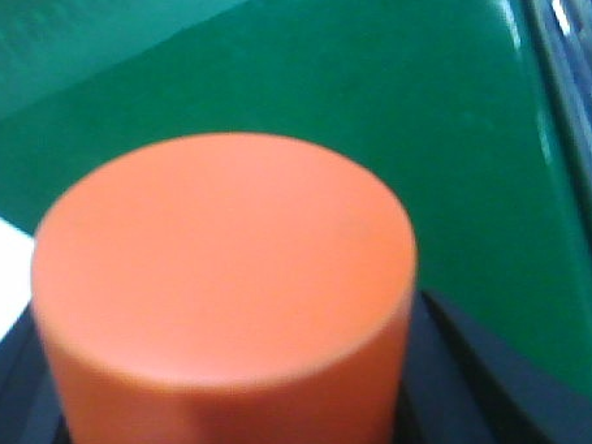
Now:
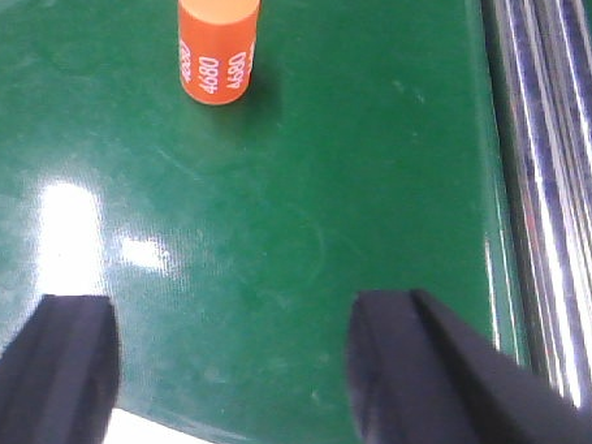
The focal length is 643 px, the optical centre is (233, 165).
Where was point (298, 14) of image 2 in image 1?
[374, 63]
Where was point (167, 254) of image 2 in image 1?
hidden
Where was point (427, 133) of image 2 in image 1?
[500, 150]
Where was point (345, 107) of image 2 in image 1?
[421, 130]
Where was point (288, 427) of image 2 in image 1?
hidden
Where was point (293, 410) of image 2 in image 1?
hidden
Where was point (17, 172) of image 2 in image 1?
hidden
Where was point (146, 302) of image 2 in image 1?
hidden
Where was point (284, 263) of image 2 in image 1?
hidden
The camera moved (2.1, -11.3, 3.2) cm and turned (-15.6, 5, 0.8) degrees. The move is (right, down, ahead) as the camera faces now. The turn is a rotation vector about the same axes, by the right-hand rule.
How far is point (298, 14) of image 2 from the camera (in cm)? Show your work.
In image 1: (374, 63)
Lens distortion: small
With the camera's turn undone = (374, 63) rotated by (15.6, -5, -0.8) degrees = (322, -128)
Parallax in y = -128 - 14 = -142 px
Pixels from centre = -128 - 165 = -293 px
Depth = (focal length · move down - pixels from centre · move ahead) / parallax = (643 · (-11.3) - (-293) · 3.2) / (-142) = (-7265.9 - (-937.6)) / (-142) = -6328.3 / (-142) = 44.6 cm
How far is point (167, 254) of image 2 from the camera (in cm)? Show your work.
In image 1: hidden, so can't triangulate
Depth by eye ≈ 35.6 cm
